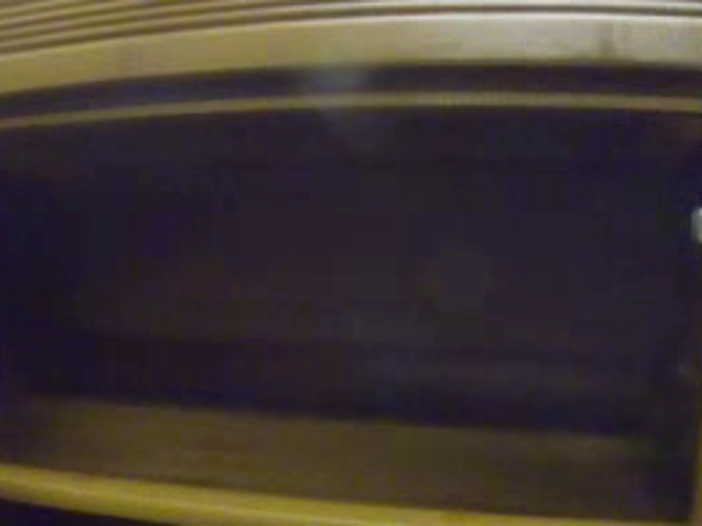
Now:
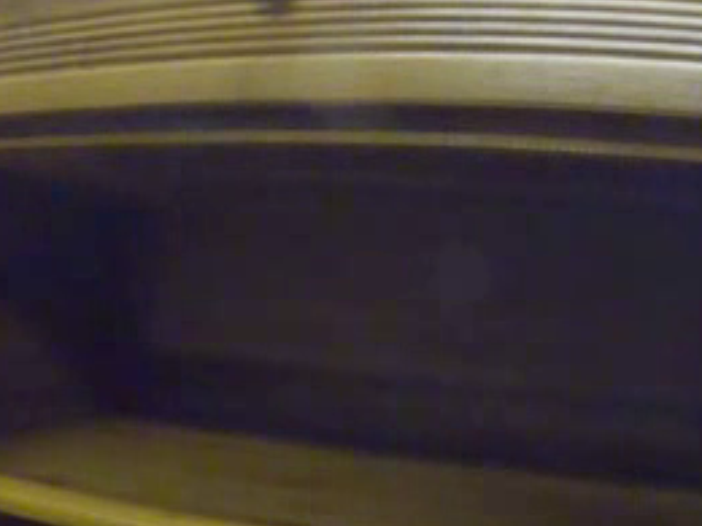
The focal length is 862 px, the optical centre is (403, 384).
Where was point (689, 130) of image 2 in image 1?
[541, 81]
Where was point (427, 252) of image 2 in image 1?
[332, 219]
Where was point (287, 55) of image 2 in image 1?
[166, 33]
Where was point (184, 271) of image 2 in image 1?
[101, 251]
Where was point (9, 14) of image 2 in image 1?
out of view
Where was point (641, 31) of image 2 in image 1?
out of view
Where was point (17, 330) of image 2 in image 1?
out of view
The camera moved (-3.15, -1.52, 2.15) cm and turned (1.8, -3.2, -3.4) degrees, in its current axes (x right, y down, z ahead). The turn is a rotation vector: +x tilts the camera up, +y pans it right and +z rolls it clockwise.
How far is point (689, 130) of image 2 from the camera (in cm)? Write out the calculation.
In image 1: (541, 81)
Lens distortion: too large to triangulate
Estimated depth ≈ 33.8 cm
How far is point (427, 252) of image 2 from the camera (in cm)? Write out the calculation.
In image 1: (332, 219)
Lens distortion: too large to triangulate
Estimated depth ≈ 70.9 cm
